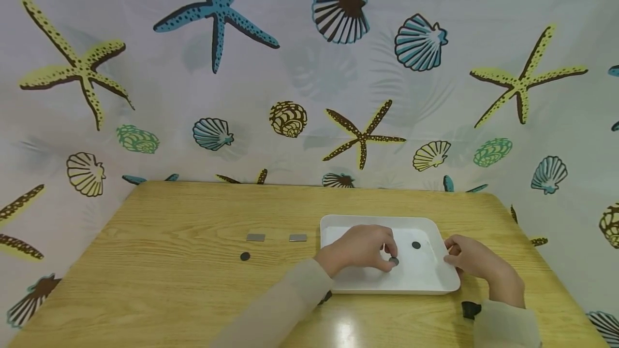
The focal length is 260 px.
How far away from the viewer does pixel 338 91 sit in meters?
0.52

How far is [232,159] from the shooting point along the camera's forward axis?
65.2 centimetres

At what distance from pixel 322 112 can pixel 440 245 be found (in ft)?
1.41

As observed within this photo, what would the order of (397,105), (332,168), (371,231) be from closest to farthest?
(371,231) < (397,105) < (332,168)

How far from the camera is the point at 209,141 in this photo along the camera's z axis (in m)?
0.59

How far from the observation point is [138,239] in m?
0.56

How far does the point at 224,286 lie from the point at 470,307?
1.440 ft

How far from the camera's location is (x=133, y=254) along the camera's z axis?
52.5 cm

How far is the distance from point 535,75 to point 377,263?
1.652 feet

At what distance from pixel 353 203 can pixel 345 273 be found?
214 millimetres

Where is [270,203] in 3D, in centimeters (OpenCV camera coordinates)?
(-14.6, 8.9, 65.7)

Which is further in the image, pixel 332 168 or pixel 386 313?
pixel 332 168

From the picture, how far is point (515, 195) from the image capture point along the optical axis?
27.00 inches

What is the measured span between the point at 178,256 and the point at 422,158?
61.0 centimetres

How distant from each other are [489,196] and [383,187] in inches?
12.28

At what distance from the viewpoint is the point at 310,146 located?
623 mm

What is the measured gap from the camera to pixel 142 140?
593 mm

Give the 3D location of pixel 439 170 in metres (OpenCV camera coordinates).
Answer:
(0.305, -0.007, 0.693)

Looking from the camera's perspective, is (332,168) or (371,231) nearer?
(371,231)

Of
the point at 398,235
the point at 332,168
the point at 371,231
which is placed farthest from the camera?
the point at 332,168

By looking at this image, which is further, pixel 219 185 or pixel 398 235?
pixel 219 185

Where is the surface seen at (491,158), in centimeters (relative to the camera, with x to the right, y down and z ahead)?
(41.9, -4.1, 65.6)

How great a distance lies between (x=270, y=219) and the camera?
617 mm
